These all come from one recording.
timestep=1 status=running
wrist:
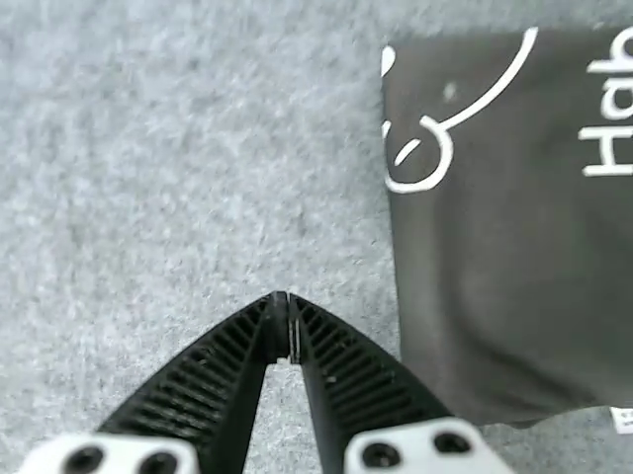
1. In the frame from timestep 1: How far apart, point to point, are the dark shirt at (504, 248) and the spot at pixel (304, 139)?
about 0.087 meters
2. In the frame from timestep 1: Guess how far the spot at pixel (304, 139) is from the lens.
about 0.168 meters
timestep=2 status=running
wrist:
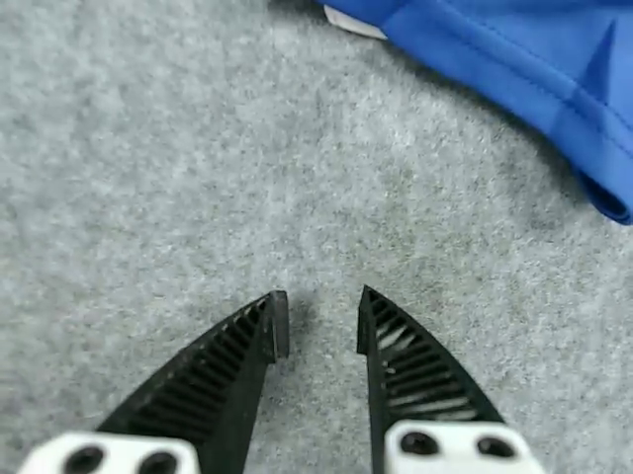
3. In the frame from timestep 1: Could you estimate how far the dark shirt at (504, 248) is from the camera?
about 0.173 meters
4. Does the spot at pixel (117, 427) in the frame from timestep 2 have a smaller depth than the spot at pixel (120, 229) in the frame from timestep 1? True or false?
true
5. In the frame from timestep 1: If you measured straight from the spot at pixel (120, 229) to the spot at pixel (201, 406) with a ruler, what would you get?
about 0.111 meters
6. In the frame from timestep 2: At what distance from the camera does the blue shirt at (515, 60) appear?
about 0.119 meters
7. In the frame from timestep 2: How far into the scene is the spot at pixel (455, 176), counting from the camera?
about 0.138 meters
